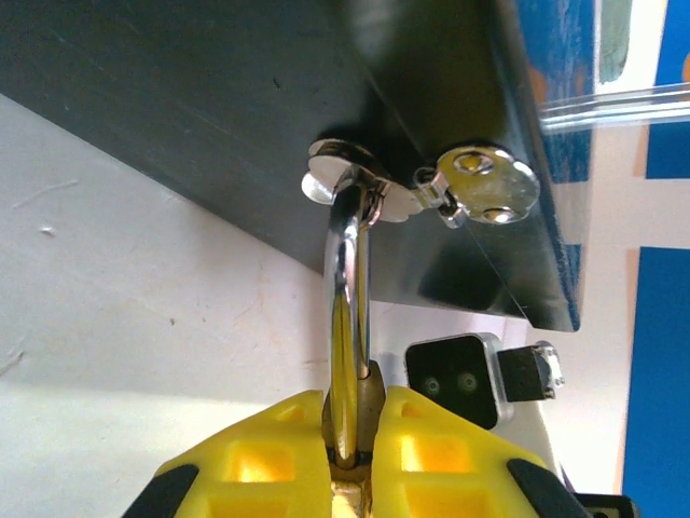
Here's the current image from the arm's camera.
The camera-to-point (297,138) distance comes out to 6.6cm.
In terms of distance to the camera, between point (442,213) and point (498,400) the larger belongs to point (498,400).
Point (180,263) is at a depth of 11.3cm.
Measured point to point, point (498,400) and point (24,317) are 17.1cm apart.
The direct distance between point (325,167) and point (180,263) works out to 6.3cm.
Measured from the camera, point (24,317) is 8.3cm away.
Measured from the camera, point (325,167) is 6.8cm away.
